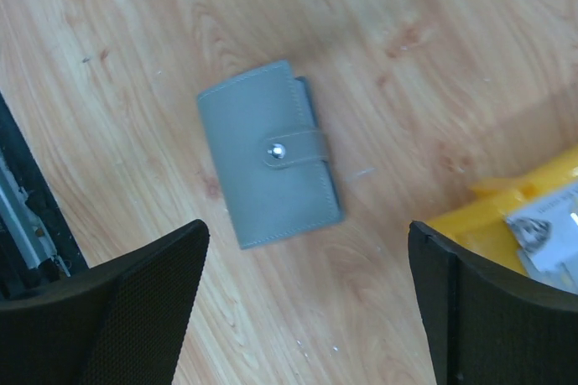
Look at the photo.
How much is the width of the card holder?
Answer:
Approx. 0.072 metres
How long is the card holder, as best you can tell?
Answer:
Approx. 0.103 metres
